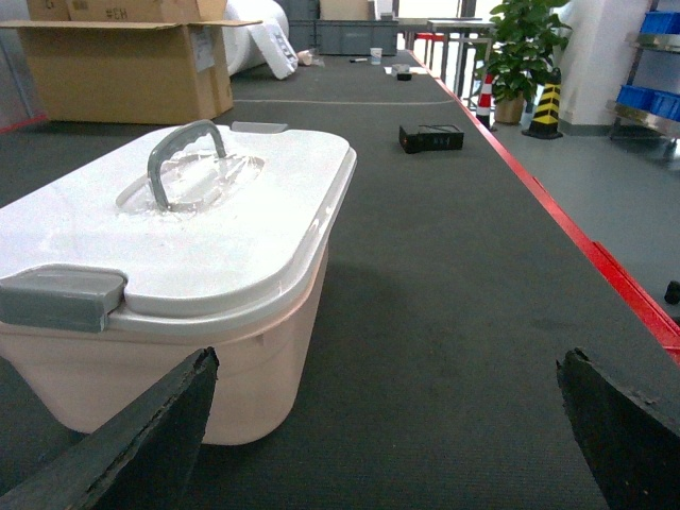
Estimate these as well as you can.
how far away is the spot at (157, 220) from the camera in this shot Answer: 0.297 metres.
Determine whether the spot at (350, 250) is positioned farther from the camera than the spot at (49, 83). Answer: Nope.
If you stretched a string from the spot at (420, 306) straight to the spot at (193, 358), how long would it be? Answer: 0.408 metres.
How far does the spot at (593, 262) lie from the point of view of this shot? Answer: 0.564 metres.
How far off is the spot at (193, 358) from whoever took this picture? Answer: 0.091 metres.
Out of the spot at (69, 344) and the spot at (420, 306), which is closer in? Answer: The spot at (69, 344).
